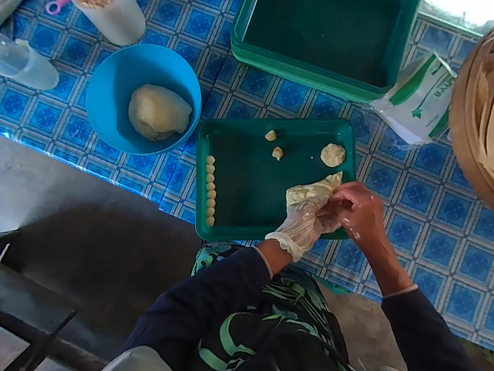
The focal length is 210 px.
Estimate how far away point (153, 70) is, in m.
0.459
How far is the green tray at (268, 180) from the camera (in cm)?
50.0
